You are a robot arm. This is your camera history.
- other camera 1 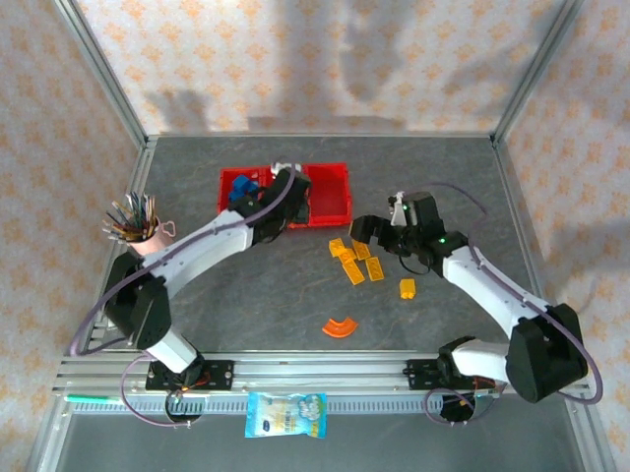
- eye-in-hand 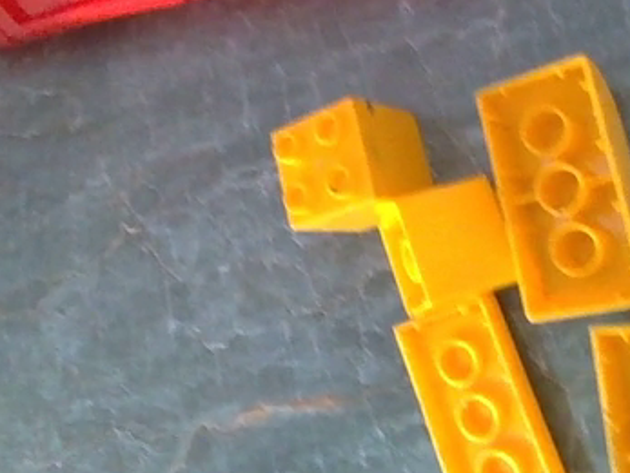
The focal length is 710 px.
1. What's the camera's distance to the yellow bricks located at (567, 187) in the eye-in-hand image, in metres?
Depth: 0.185 metres.
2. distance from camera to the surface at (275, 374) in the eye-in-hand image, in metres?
0.272 metres from the camera.
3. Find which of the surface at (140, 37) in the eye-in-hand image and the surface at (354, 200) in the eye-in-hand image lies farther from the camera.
It would be the surface at (140, 37) in the eye-in-hand image.
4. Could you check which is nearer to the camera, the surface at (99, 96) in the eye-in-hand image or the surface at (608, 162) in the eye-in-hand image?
Looks like the surface at (608, 162) in the eye-in-hand image.
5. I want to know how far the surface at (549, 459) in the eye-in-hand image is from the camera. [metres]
It's 0.197 metres away.
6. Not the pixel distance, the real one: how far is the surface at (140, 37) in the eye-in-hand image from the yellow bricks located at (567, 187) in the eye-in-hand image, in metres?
I get 0.216 metres.
